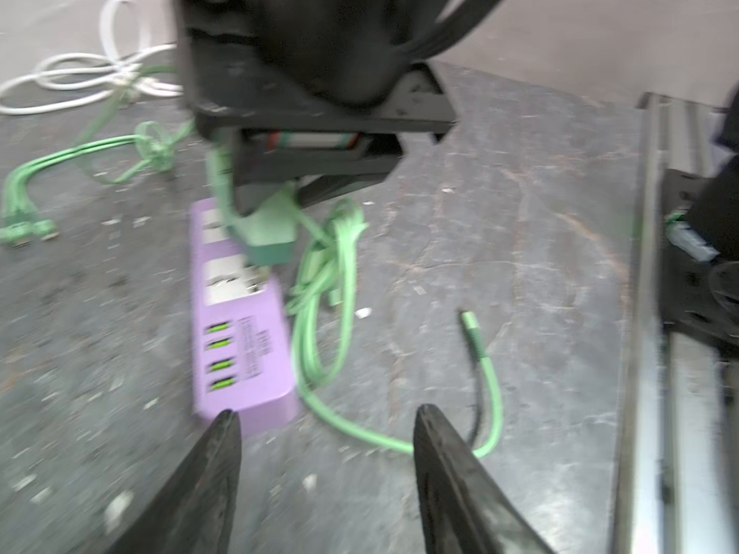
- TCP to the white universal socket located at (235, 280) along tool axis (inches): 4.9
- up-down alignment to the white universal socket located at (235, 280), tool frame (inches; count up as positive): -1.5
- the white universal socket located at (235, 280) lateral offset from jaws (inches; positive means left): 2.2
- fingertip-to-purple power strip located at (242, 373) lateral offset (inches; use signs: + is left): 1.7
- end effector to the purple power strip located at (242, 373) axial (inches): 2.8
